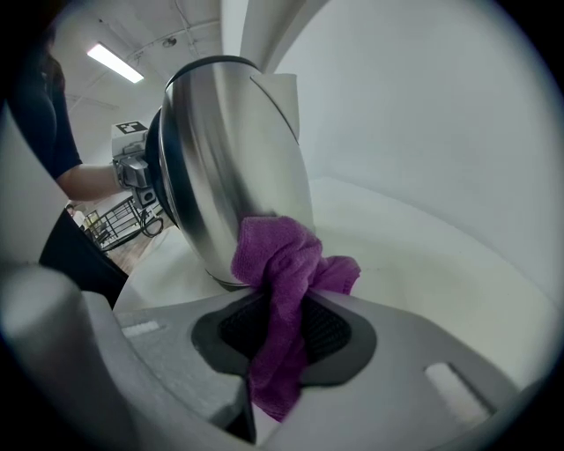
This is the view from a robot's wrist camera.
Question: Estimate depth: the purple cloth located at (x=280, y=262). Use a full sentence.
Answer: The distance between the lens and the purple cloth located at (x=280, y=262) is 10.0 cm.

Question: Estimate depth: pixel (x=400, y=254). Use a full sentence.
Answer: The distance between the lens and pixel (x=400, y=254) is 13.7 cm.

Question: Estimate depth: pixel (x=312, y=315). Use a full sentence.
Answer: The distance between the lens and pixel (x=312, y=315) is 8.2 cm.

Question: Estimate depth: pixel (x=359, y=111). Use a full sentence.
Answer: The distance between the lens and pixel (x=359, y=111) is 23.0 cm.

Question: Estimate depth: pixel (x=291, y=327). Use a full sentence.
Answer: The distance between the lens and pixel (x=291, y=327) is 8.7 cm.

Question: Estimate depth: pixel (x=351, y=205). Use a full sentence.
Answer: The distance between the lens and pixel (x=351, y=205) is 25.8 cm.

